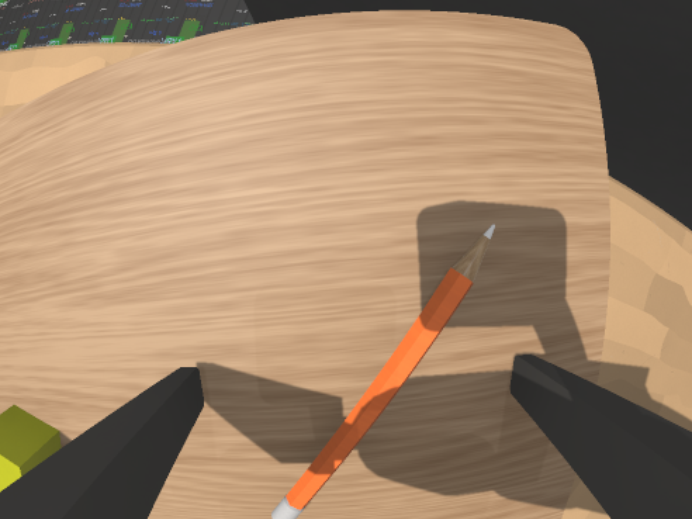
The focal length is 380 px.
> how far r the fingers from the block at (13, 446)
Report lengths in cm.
14.7 centimetres
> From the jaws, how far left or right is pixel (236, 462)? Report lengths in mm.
left 45 millimetres
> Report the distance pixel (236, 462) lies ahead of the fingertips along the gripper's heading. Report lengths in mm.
6 millimetres
